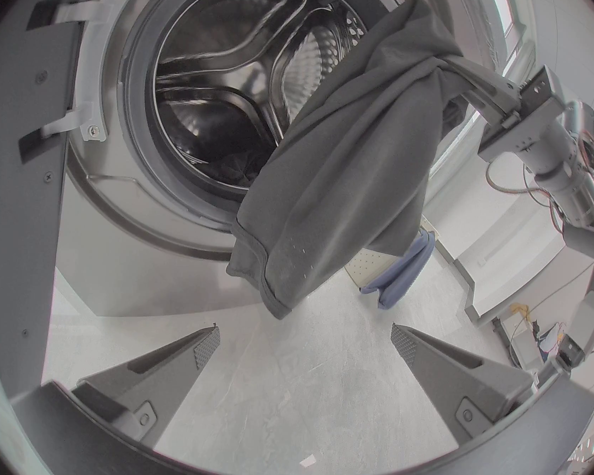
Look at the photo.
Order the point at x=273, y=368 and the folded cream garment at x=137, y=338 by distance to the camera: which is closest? can't see any folded cream garment
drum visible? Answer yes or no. yes
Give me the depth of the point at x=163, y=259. 8.6 inches
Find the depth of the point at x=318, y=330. 20.8 inches
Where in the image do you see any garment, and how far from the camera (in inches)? x=359, y=177, 4.5 inches
